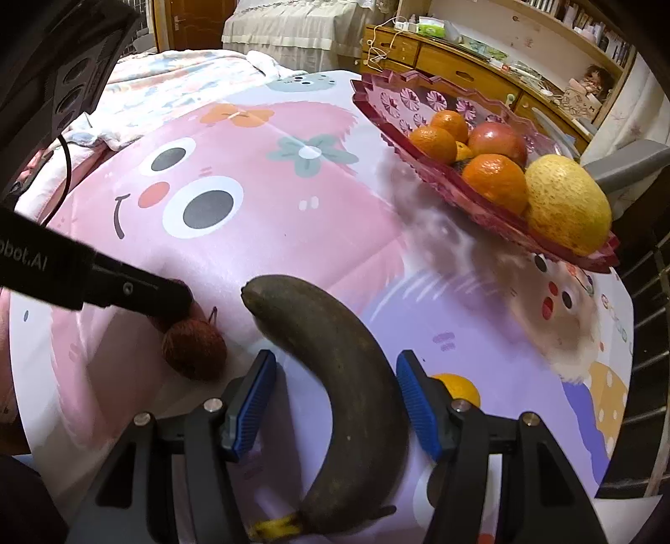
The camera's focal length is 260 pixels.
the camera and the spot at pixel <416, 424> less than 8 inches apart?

yes

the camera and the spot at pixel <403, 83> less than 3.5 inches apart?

no

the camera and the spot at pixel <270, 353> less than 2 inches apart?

no

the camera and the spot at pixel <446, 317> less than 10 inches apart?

yes

